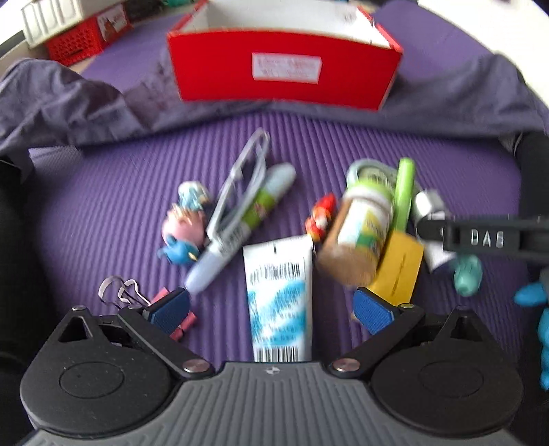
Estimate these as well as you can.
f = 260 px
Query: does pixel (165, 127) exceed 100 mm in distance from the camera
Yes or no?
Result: yes
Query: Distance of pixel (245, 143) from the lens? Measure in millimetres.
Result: 273 mm.
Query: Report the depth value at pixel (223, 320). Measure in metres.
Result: It's 0.177 m away.
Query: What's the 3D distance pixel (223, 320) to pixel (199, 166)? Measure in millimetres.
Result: Around 157 mm, point to point.
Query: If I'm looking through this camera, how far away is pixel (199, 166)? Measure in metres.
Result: Its depth is about 0.255 m.
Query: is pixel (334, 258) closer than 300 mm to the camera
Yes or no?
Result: yes
